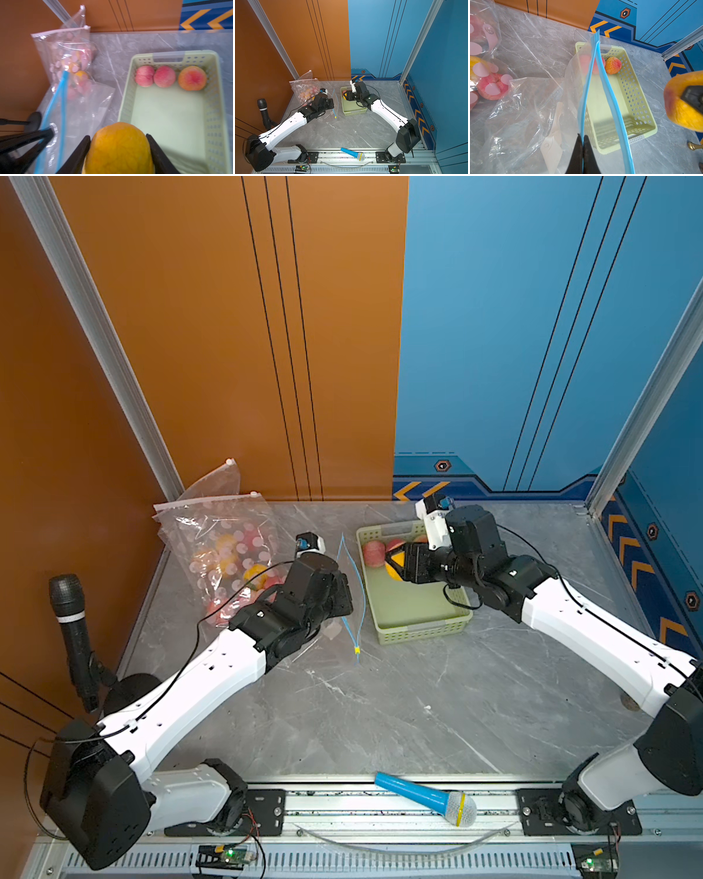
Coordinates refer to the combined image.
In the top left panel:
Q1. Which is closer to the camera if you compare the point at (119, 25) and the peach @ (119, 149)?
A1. peach @ (119, 149)

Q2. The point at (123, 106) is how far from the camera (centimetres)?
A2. 27.6

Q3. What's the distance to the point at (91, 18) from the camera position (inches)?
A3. 21.3

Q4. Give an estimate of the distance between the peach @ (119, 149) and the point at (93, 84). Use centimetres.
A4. 36.3

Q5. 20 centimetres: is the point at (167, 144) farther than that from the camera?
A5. Yes

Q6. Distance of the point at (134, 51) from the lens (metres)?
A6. 0.426

